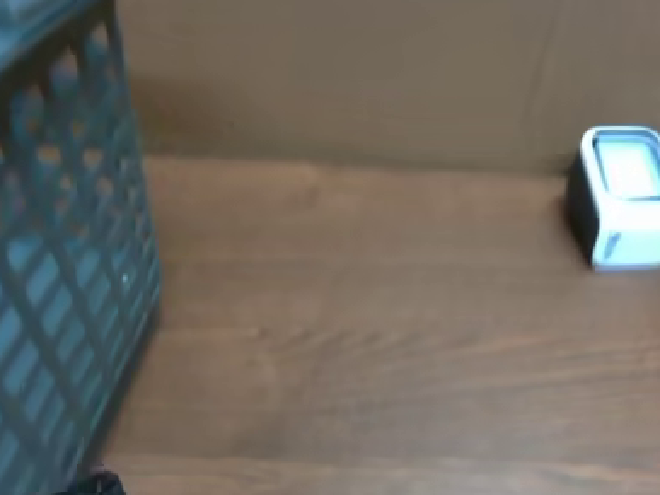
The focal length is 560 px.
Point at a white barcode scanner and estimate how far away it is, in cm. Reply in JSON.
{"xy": [626, 197], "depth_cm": 52.0}
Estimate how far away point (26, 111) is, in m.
0.234
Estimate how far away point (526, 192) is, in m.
0.634
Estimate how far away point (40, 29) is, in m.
0.217
